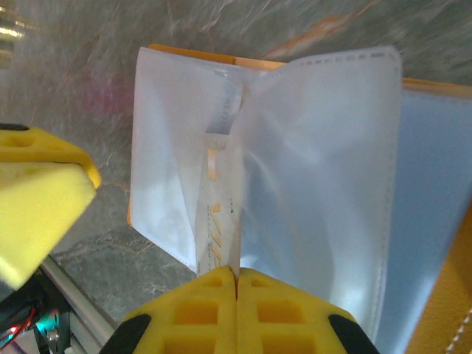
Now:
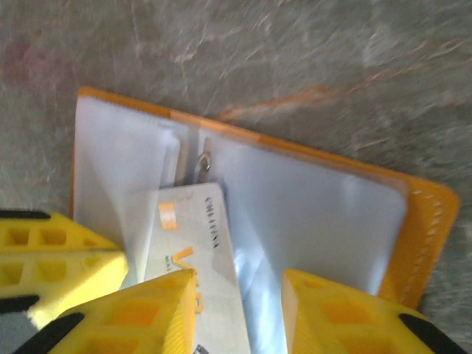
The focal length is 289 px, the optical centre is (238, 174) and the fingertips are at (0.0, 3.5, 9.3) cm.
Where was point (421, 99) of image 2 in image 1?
[432, 1]
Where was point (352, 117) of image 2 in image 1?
[365, 38]
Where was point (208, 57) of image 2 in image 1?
[229, 19]
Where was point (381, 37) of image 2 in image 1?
out of view
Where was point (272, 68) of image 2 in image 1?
[286, 12]
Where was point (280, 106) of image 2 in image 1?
[295, 46]
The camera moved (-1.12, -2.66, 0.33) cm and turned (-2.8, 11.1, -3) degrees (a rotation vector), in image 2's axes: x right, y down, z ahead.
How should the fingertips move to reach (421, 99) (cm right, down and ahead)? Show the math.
In image 1: (432, 1)
Lens distortion: small
Corrected for the turn = (432, 1) rotated by (2.8, -11.1, 3) degrees = (371, 9)
Disparity in y = 9 - 99 = -90 px
Pixels from centre = 9 - 174 = -165 px
Depth = (focal length * move down - pixels from centre * move ahead) / disparity = (289 * (-2.66) - (-165) * 0.33) / (-90) = (-768.74 - (-54.45)) / (-90) = -714.29 / (-90) = 7.9 cm
Right of the camera = (x - centre x) * depth / focal length = (421 - 238) * 7.9 / 289 = 5.0 cm
Down from the camera = (y - centre y) * depth / focal length = (99 - 174) * 7.9 / 289 = -2.1 cm
From the fingertips = (right, down, depth) - fingertips = (5.0, -2.1, 7.9) - (0.0, 3.5, 9.3) = (5.0, -5.6, -1.4) cm
Is that point where the fingertips would close? no
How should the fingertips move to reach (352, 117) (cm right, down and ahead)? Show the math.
In image 1: (365, 38)
Lens distortion: small
Corrected for the turn = (365, 38) rotated by (2.8, -11.1, 3) degrees = (312, 35)
Disparity in y = 35 - 117 = -82 px
Pixels from centre = 35 - 174 = -139 px
Depth = (focal length * move down - pixels from centre * move ahead) / disparity = (289 * (-2.66) - (-139) * 0.33) / (-82) = (-768.74 - (-45.87)) / (-82) = -722.87 / (-82) = 8.8 cm
Right of the camera = (x - centre x) * depth / focal length = (352 - 238) * 8.8 / 289 = 3.5 cm
Down from the camera = (y - centre y) * depth / focal length = (117 - 174) * 8.8 / 289 = -1.7 cm
From the fingertips = (right, down, depth) - fingertips = (3.5, -1.7, 8.8) - (0.0, 3.5, 9.3) = (3.5, -5.2, -0.5) cm
Is that point where the fingertips would close? no
